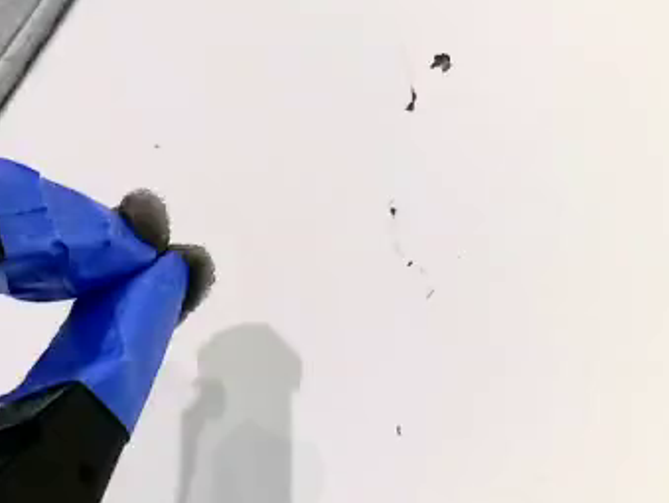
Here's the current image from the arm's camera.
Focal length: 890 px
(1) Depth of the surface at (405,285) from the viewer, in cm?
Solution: 15.7 cm.
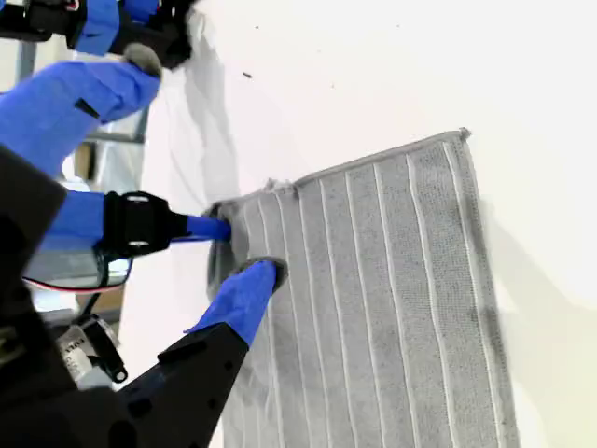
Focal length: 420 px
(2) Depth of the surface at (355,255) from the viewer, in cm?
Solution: 28.5 cm.
